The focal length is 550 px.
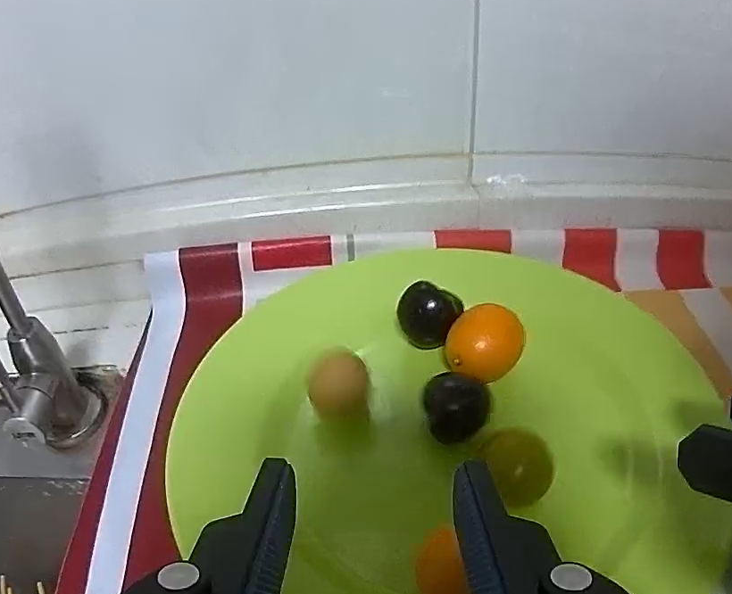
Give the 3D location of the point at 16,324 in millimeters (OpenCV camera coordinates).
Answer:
(-154, 9, 206)

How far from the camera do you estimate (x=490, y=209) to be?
0.29 metres

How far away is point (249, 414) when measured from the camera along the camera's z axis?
0.689 ft

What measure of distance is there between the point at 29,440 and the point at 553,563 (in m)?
0.22

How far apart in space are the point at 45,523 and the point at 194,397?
0.10 metres

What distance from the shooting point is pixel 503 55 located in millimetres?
250

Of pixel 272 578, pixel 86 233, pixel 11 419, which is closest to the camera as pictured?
pixel 272 578

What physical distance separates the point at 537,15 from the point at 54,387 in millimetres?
292

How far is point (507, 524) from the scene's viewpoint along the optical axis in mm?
92

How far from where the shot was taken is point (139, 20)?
22.3 centimetres

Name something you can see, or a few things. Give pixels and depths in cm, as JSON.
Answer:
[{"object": "plate", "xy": [631, 354], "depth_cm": 22.4}]

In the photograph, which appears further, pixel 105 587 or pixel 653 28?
pixel 653 28

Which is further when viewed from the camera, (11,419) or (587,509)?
(11,419)

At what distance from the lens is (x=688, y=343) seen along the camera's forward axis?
9.80 inches

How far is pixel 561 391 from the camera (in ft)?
0.73

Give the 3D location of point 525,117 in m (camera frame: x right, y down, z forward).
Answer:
(0.084, -0.096, 0.272)

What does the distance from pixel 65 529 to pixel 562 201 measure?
0.30m

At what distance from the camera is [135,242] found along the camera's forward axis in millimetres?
281
